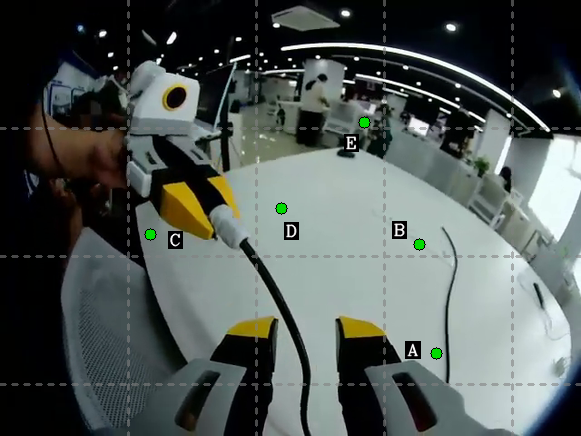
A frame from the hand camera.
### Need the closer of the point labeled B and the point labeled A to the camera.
the point labeled A

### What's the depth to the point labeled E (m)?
2.771 meters

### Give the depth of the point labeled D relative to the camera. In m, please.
0.500 meters

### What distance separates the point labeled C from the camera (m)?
0.358 meters

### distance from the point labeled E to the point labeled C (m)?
3.307 meters

